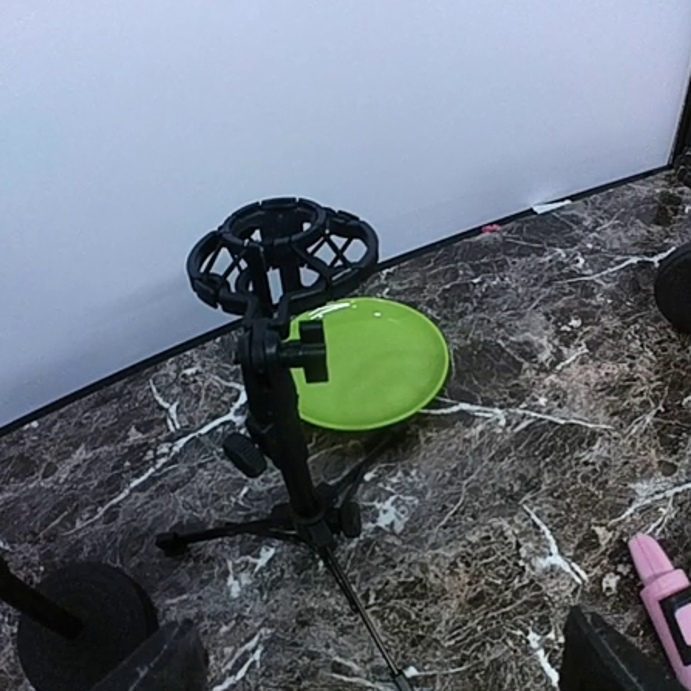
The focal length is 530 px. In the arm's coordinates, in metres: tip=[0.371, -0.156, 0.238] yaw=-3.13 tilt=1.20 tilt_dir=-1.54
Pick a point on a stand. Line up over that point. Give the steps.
Stand: at (299, 241)
Going straight down, the gripper lands: below the image
Gap right in the image ≈ -0.037 m
Gap up in the image ≈ 0.186 m
Image right, in the arm's axes = (cos(yaw), sin(yaw)) = (cos(-3.13), sin(-3.13)) = (-1.000, -0.012)
Image up, in the arm's axes = (-sin(yaw), cos(yaw)) = (0.012, -1.000)
Move = gap right × image right + gap up × image up = -0.037 × (-1.000, -0.012) + 0.186 × (0.012, -1.000) = (0.039, -0.186) m
Target = tip + move = (0.371, -0.156) + (0.039, -0.186) = (0.410, -0.342) m
Distance to move = √(0.039² + (-0.186)²) = 0.190 m
Already lined up (within 0.02 m)? 0.190 ≥ 0.02, so no
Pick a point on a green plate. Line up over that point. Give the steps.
Green plate: at (388, 351)
Going straight down, the gripper lands: below the image
Gap right in the image ≈ 0.002 m
Gap up in the image ≈ 0.307 m
Image right, in the arm's axes = (cos(yaw), sin(yaw)) = (cos(-3.13), sin(-3.13)) = (-1.000, -0.012)
Image up, in the arm's axes = (-sin(yaw), cos(yaw)) = (0.012, -1.000)
Move = gap right × image right + gap up × image up = 0.002 × (-1.000, -0.012) + 0.307 × (0.012, -1.000) = (0.002, -0.307) m
Target = tip + move = (0.371, -0.156) + (0.002, -0.307) = (0.373, -0.463) m
Distance to move = √(0.002² + (-0.307)²) = 0.307 m
Already lined up (within 0.02 m)? 0.307 ≥ 0.02, so no
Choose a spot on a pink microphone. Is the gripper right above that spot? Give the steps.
Pink microphone: at (690, 633)
Going straight down, the gripper lands: below the image
Gap right in the image ≈ 0.177 m
Gap up in the image ≈ 0.038 m
Image right, in the arm's axes = (cos(yaw), sin(yaw)) = (cos(-3.13), sin(-3.13)) = (-1.000, -0.012)
Image up, in the arm's axes = (-sin(yaw), cos(yaw)) = (0.012, -1.000)
Move = gap right × image right + gap up × image up = 0.177 × (-1.000, -0.012) + 0.038 × (0.012, -1.000) = (-0.177, -0.040) m
Target = tip + move = (0.371, -0.156) + (-0.177, -0.040) = (0.194, -0.196) m
Distance to move = √((-0.177)² + (-0.040)²) = 0.181 m
Lined up (within 0.02 m)? 0.181 ≥ 0.02, so no
